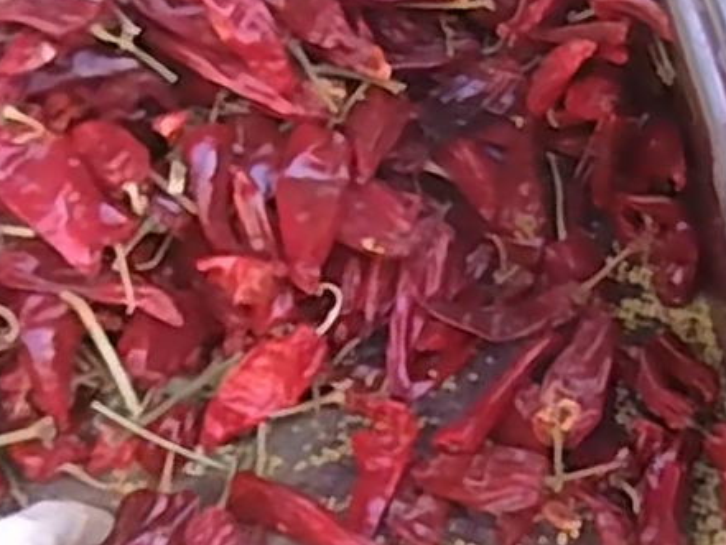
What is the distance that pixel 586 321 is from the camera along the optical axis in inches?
21.82

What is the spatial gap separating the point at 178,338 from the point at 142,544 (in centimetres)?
11.0

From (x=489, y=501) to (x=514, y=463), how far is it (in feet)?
0.07

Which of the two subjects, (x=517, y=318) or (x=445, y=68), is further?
(x=445, y=68)

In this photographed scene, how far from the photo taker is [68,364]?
0.60m

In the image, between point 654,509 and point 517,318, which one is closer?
point 654,509

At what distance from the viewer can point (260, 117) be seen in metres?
0.61

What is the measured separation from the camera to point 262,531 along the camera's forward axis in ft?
1.79

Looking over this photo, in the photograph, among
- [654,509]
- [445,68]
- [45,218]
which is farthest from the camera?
[445,68]

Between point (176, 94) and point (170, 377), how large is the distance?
15.2cm

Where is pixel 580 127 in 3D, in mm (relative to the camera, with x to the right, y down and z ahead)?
(131, -88, 638)

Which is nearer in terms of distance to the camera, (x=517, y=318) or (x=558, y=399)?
(x=558, y=399)

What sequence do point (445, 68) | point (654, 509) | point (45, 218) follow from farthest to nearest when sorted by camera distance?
point (445, 68)
point (45, 218)
point (654, 509)

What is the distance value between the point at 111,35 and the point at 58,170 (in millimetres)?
77

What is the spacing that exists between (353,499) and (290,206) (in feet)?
0.50

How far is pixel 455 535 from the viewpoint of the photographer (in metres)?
0.52

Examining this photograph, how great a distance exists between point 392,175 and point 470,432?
0.570ft

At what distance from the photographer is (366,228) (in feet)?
1.96

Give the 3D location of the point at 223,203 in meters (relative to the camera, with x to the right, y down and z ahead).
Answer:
(-0.070, -0.037, 0.594)

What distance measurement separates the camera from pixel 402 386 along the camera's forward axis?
0.58 meters

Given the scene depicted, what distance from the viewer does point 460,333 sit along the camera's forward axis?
59.0cm

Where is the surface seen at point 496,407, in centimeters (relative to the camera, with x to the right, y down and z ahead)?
(6.7, 6.7, 53.7)

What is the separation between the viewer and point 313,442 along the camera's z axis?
58.8 centimetres
